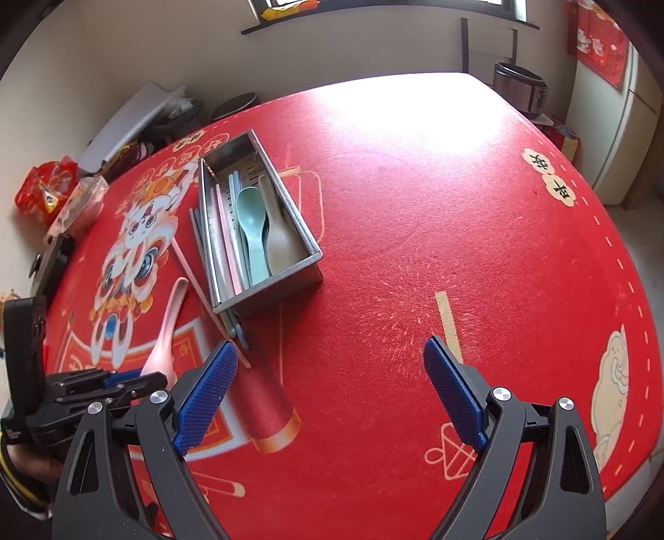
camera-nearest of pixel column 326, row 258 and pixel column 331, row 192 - pixel column 326, row 258
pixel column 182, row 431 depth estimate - 6.0 cm
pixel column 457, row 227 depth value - 21.9 cm
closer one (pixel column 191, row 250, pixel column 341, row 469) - pixel column 341, row 469
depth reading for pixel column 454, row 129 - 29.6 cm
